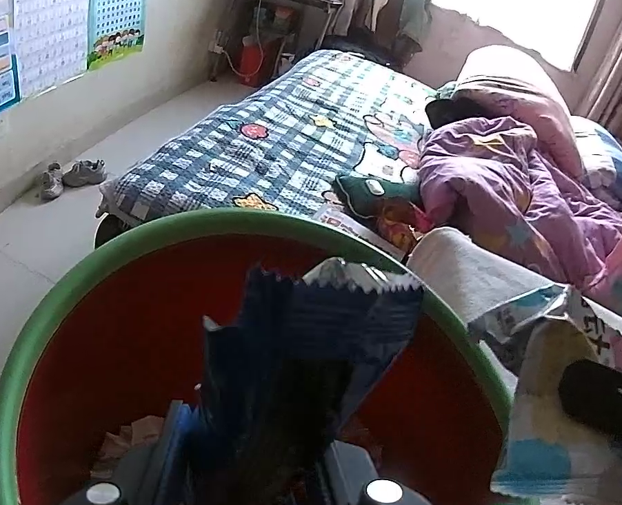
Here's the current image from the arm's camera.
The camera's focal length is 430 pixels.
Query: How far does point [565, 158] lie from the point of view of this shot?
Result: approx. 1.41 m
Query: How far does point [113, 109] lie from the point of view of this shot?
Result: approx. 1.79 m
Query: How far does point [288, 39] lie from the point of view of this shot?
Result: approx. 2.55 m
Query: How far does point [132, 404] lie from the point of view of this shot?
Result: approx. 0.24 m
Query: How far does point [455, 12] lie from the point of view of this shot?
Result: approx. 2.33 m
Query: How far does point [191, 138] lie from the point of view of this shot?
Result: approx. 1.00 m
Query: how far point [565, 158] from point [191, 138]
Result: approx. 1.35 m
